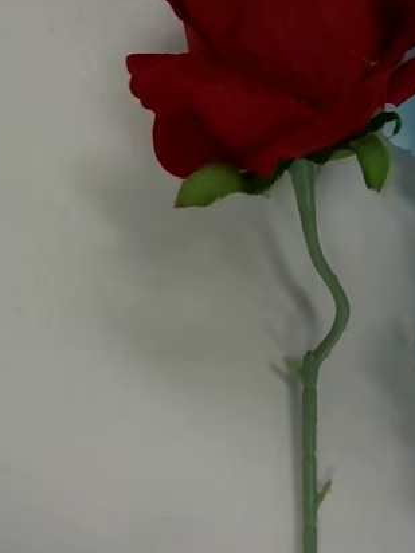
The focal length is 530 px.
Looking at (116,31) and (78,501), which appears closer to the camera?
(116,31)

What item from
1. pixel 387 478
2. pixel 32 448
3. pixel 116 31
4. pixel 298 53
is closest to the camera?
pixel 298 53

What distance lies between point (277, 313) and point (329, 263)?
2.7 cm

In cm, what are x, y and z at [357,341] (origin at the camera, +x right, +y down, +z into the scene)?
(5.9, 2.6, 20.9)

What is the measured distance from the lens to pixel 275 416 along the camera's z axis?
209mm

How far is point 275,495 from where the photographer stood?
216mm

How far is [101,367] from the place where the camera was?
192mm

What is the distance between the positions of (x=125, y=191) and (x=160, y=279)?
34 millimetres

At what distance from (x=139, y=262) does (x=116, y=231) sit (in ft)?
0.045

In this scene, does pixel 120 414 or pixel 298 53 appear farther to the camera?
pixel 120 414

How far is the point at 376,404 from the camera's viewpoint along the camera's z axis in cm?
21.6

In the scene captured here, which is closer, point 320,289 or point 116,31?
point 116,31

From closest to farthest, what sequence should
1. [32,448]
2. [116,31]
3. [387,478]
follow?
[116,31] < [32,448] < [387,478]

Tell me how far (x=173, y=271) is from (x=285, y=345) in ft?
0.172

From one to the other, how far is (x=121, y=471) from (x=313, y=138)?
143 millimetres

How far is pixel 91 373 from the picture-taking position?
0.192m

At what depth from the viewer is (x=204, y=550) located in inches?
8.44

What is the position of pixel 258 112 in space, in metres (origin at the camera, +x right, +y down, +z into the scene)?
(0.012, -0.040, 0.129)

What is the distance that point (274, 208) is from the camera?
193 millimetres

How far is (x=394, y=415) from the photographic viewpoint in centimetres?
21.9

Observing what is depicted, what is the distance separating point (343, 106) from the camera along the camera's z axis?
125 mm

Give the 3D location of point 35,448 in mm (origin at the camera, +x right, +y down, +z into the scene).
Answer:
(-64, 64, 193)

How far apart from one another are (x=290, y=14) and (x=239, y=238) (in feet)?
0.289
